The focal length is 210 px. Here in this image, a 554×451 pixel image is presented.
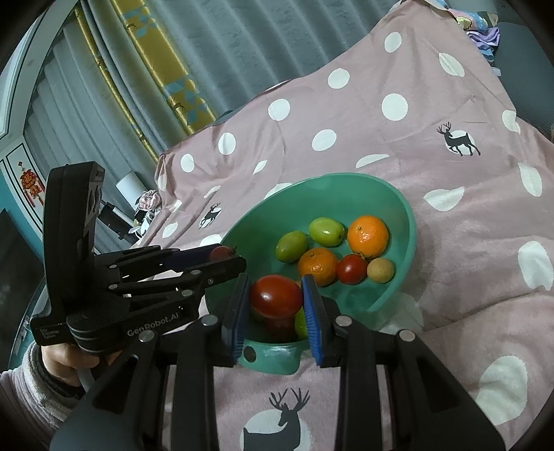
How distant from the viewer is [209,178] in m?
0.71

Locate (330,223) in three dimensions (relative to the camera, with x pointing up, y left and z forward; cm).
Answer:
(0.4, -6.3, 25.2)

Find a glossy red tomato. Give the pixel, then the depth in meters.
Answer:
[275,295], 0.105 meters

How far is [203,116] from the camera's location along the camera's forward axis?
101.1 cm

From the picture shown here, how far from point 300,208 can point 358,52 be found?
19.78 inches

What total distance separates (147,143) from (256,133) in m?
0.93

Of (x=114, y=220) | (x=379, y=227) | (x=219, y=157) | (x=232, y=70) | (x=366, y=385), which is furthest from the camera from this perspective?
(x=114, y=220)

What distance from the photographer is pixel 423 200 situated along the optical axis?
23.2 centimetres

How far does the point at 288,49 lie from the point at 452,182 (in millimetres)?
950

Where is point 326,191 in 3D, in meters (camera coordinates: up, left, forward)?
(0.044, -0.059, 0.256)

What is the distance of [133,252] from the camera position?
0.17 m

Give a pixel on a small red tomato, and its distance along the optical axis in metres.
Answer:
(350,269), 0.197 metres

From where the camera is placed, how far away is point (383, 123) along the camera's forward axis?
40.6 centimetres

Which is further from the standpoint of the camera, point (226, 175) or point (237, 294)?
point (226, 175)

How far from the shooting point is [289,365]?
10.5cm

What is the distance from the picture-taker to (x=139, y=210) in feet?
2.81

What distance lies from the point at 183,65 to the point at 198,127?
15.57 inches

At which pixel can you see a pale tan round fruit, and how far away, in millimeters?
[379, 271], 183 millimeters

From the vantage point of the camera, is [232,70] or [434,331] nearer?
[434,331]

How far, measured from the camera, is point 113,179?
1274 millimetres
